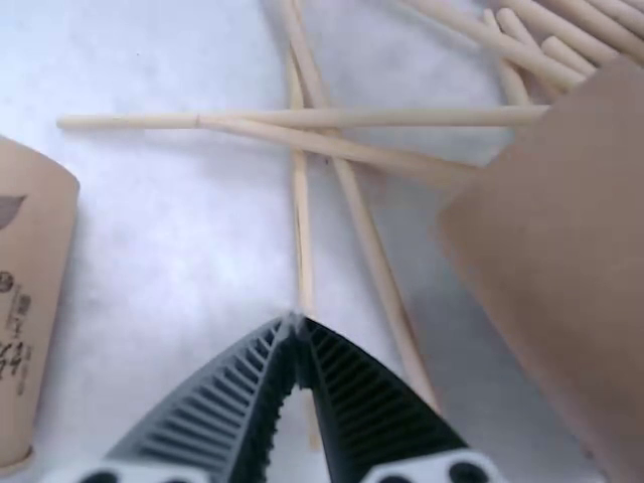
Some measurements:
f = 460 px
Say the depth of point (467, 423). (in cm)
It's about 13.1 centimeters away.
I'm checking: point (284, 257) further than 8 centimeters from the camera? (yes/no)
Yes
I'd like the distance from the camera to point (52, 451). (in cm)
About 14.2 centimeters.
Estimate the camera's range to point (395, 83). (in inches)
Its depth is about 5.5 inches.
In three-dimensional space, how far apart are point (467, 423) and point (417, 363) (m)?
About 0.022 meters, straight-line.
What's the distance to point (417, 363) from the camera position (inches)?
5.1 inches, roughly.
